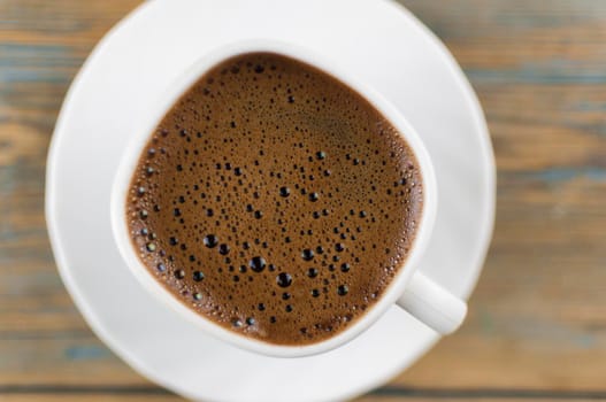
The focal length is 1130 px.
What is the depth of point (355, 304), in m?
0.301
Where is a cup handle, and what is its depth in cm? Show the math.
Position in the image: (432, 304)
Edge pixels: (406, 286), (461, 323)
Apparent span = sqrt((461 - 406)^2 + (323 - 286)^2) = 66 px
True span ≈ 1.7 cm
Depth = focal length * true span / apparent span = 1130 * 1.7 / 66 = 29.1 cm
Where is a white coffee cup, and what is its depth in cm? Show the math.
Position in the image: (400, 285)
Edge pixels: (138, 123), (466, 312)
Apparent span = sqrt((466 - 138)^2 + (312 - 123)^2) = 379 px
True span ≈ 9.7 cm
Depth = focal length * true span / apparent span = 1130 * 9.7 / 379 = 28.9 cm
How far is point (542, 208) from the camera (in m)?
0.362
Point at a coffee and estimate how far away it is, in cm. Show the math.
Position in the image: (275, 200)
Edge pixels: (155, 131), (397, 271)
Apparent span = sqrt((397 - 155)^2 + (271 - 131)^2) = 280 px
True span ≈ 7.4 cm
Depth = focal length * true span / apparent span = 1130 * 7.4 / 280 = 29.9 cm
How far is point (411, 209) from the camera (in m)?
0.302
